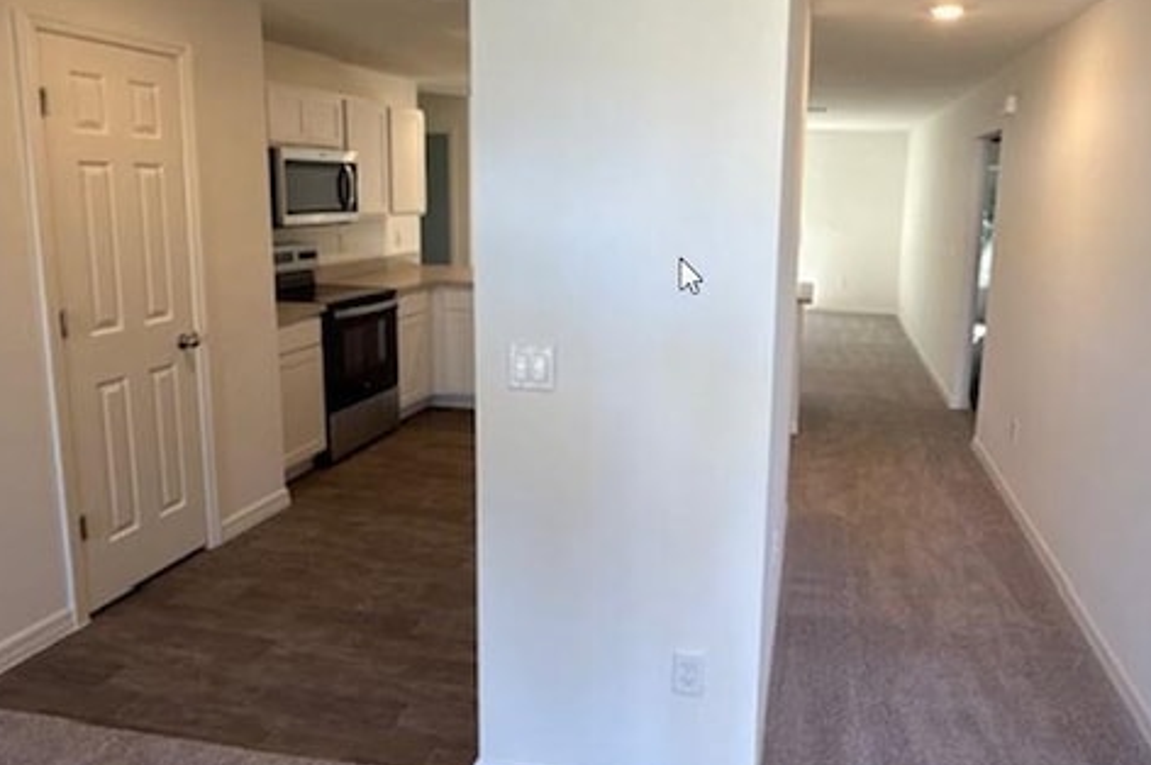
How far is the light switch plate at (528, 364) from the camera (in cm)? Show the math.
Edge pixels: (531, 344), (531, 391)
Real size ~ 11.6 cm
Size in the image = 391 - 344 = 47 px
Focal length ~ 1030 px
Distance from the camera = focal length * real size / size in the image = 1030 * 11.6 / 47 = 254.2 cm
